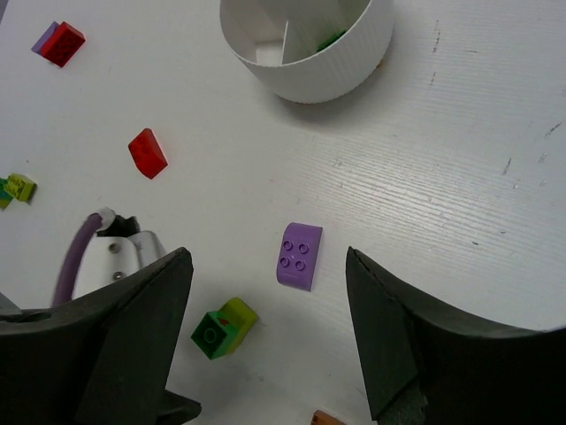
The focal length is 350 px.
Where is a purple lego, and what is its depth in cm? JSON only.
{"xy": [299, 255], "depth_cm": 32.6}
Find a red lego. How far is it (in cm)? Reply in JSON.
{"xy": [147, 152], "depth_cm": 43.2}
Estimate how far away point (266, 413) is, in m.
0.34
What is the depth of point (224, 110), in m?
0.41
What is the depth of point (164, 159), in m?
0.44
